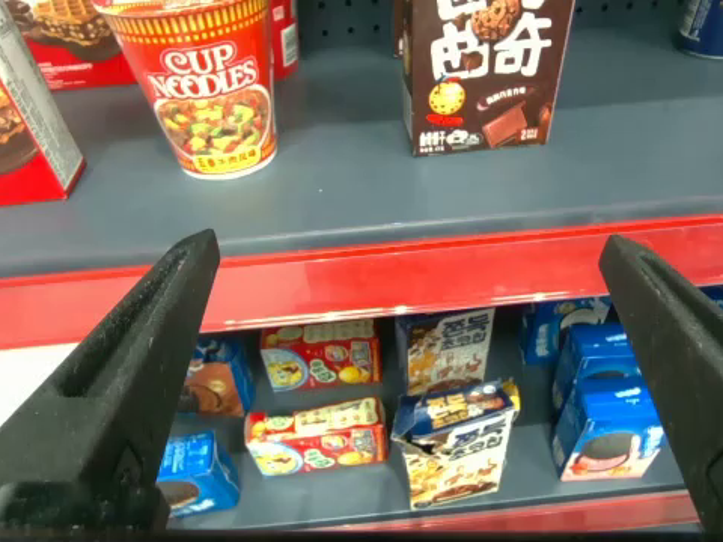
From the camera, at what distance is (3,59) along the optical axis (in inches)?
10.46

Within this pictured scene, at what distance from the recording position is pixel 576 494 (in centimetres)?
55.2

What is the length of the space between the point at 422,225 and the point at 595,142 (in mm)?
148

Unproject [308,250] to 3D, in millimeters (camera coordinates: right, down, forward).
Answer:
(-29, -11, 275)

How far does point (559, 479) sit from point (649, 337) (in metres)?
0.539

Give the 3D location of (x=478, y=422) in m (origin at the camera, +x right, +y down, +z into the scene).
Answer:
(0.111, 0.143, 0.469)

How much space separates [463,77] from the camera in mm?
292

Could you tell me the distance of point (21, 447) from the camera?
70 millimetres

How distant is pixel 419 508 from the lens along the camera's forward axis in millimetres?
550

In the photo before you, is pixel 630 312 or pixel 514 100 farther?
pixel 514 100

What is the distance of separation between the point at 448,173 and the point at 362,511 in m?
0.426

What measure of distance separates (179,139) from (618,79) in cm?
33.9

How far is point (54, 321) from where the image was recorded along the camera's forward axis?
0.275m

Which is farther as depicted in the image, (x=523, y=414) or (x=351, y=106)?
(x=523, y=414)

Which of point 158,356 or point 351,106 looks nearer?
point 158,356

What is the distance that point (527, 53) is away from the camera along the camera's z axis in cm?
28.8

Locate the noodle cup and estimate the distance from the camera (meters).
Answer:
(202, 83), 0.271 meters

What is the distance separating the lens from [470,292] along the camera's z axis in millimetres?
273
